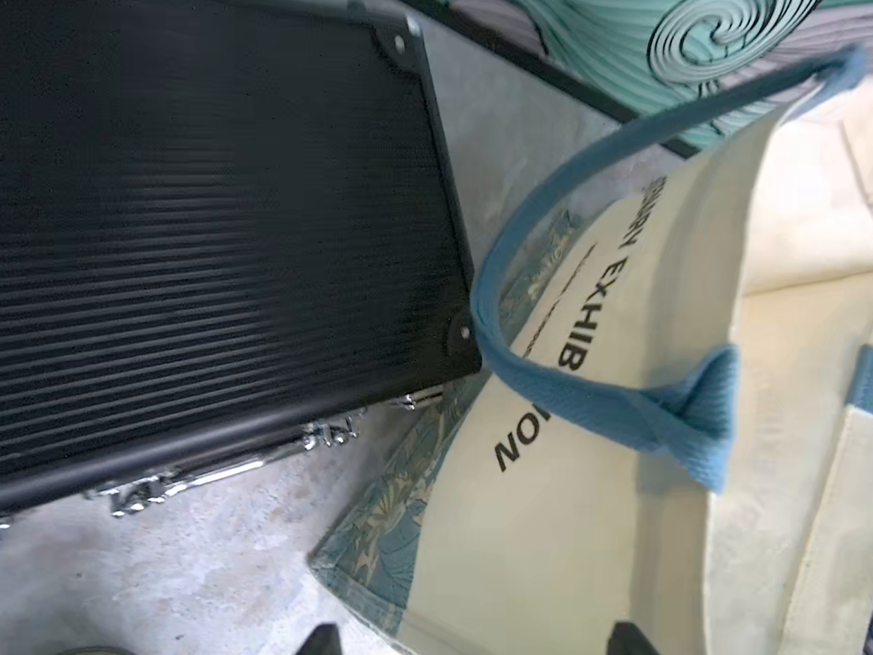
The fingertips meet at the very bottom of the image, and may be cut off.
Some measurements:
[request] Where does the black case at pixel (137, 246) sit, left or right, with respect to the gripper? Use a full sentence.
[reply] To grasp the black case, the jaws have to slide left.
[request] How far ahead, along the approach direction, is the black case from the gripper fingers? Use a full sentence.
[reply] The gripper's remaining advance to be level with the black case is 0.140 m.
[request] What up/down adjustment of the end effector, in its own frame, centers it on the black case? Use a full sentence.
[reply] In the gripper's frame, the black case sits relative to its pointing line, up or down, at 0.041 m up.
